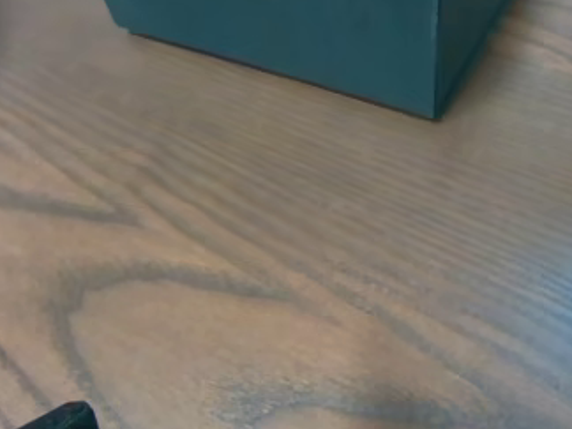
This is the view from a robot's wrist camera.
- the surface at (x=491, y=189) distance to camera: 9.6 inches
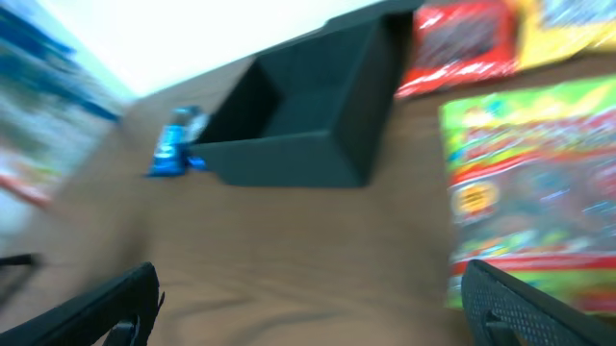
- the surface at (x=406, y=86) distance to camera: 13.0 inches
